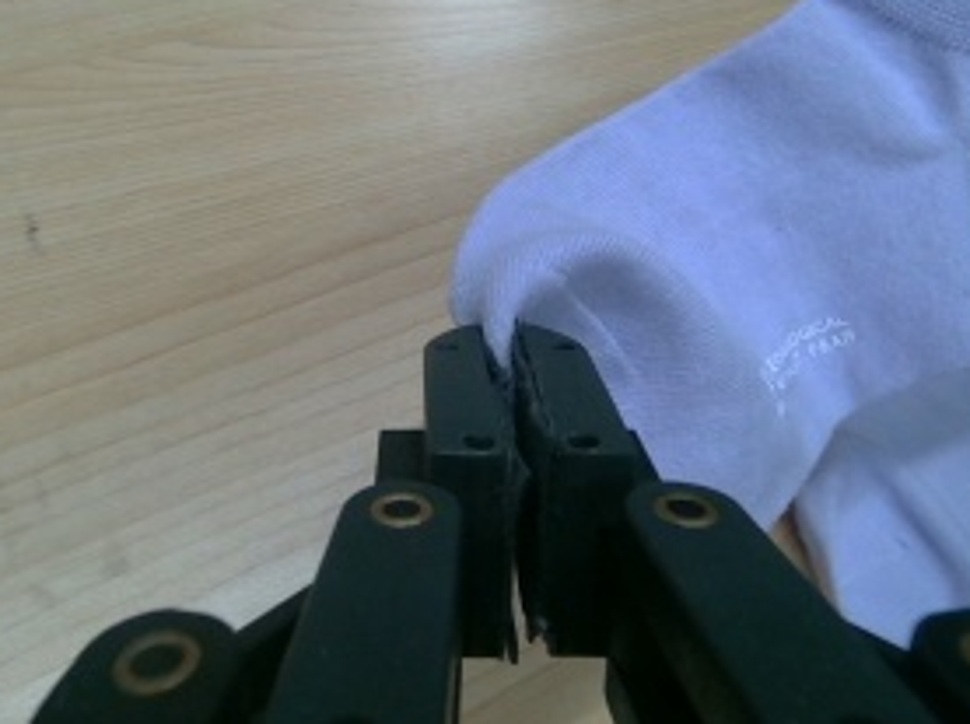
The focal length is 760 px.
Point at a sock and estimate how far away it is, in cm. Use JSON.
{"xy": [856, 211], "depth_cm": 15.1}
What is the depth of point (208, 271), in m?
0.215
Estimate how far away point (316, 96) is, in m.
0.253
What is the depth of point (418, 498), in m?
0.075
